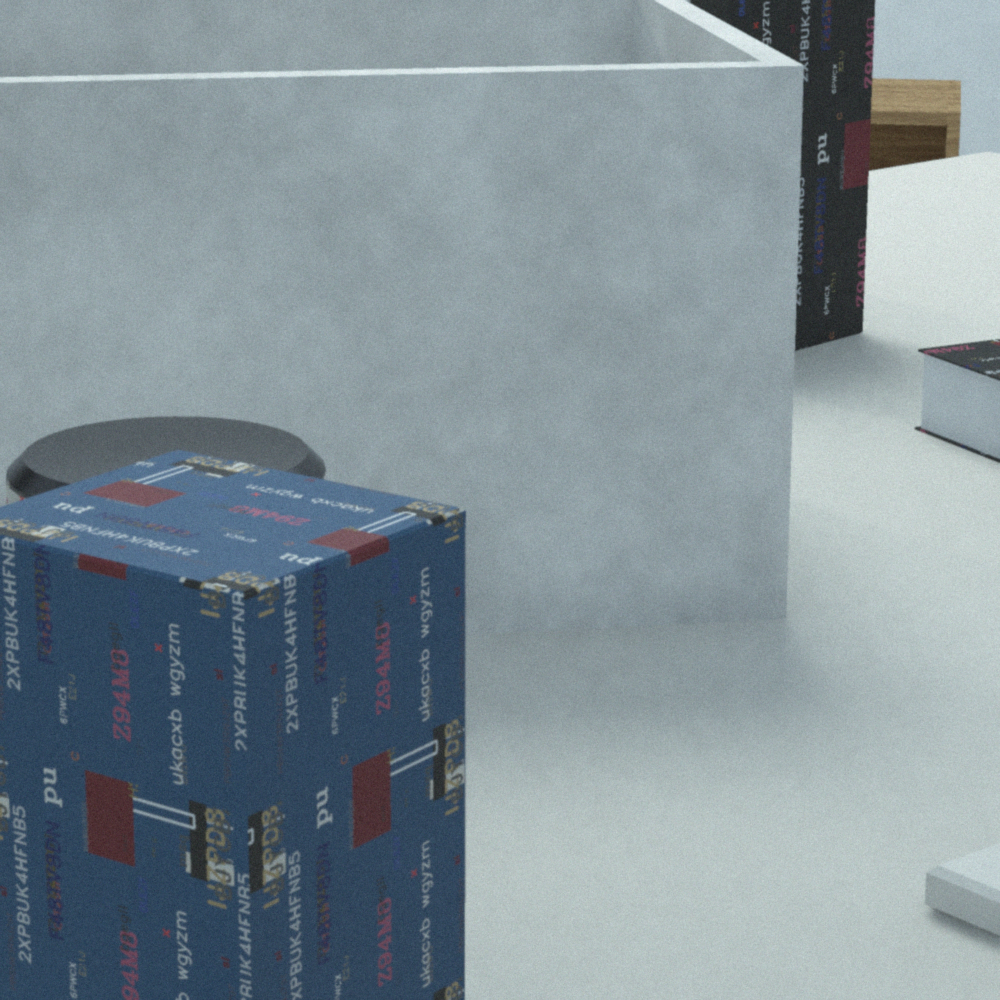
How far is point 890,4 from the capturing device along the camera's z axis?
3.926 m

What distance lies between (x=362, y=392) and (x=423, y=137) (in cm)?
7.7

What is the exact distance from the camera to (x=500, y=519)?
933mm

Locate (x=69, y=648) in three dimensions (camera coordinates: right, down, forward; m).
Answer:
(-0.081, 0.028, 0.587)

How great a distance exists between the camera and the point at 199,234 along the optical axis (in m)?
0.894

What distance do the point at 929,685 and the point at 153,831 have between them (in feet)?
1.204

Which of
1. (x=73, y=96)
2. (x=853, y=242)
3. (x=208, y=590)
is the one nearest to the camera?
(x=208, y=590)

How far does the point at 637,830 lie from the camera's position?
79.3 centimetres

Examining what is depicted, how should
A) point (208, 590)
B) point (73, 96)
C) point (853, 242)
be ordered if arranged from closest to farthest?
point (208, 590), point (73, 96), point (853, 242)

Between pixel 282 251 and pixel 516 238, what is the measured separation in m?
0.069

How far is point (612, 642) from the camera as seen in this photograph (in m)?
0.936

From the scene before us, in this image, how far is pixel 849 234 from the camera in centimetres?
130.8

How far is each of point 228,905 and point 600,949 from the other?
166 mm

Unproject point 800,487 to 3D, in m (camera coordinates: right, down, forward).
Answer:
(0.106, -0.004, 1.099)

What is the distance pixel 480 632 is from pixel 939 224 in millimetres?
681

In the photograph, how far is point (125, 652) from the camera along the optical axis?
0.579 meters

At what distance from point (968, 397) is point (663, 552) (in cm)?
24.1

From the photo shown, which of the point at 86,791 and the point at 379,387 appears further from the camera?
the point at 379,387

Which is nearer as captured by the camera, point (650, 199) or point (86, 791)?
point (86, 791)

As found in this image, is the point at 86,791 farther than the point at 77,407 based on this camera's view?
No

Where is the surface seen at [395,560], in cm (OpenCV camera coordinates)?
(-2.0, 1.2, 59.5)

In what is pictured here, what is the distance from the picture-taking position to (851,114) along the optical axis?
129.3cm

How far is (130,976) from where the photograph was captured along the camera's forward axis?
598 mm
